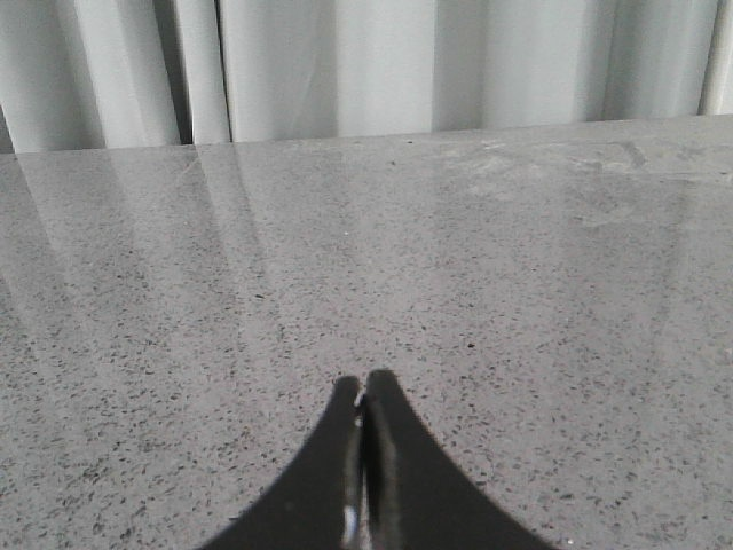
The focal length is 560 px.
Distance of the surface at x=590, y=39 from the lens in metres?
0.603

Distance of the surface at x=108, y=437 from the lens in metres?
0.229

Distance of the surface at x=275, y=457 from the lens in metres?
0.213

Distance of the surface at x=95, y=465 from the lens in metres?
0.215

